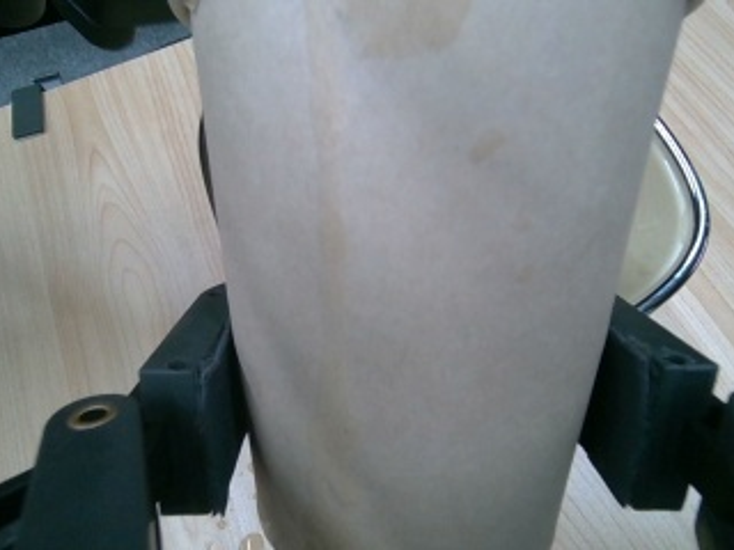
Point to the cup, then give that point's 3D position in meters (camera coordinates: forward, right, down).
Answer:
[434,253], at (0.055, 0.007, -0.002)

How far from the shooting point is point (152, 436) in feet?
0.220

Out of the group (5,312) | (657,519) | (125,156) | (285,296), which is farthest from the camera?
(125,156)

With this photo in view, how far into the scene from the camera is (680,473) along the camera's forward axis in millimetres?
72

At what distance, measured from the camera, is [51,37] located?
127.1cm

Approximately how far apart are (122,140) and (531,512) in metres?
0.339

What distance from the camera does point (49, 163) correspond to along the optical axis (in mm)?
325

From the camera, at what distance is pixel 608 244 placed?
0.062m

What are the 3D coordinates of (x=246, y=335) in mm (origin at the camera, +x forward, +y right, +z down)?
(71, -17, 9)

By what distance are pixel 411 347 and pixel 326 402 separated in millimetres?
15

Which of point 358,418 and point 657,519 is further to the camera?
point 657,519

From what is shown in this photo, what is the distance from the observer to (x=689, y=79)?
1.092 feet

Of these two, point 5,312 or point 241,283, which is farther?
point 5,312

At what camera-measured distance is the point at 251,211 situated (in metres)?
0.060

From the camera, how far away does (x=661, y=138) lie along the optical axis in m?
0.159

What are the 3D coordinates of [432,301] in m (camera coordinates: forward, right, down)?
(0.057, 0.007, 0.003)

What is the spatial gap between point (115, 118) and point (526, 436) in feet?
1.168

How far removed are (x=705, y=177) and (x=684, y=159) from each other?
184mm
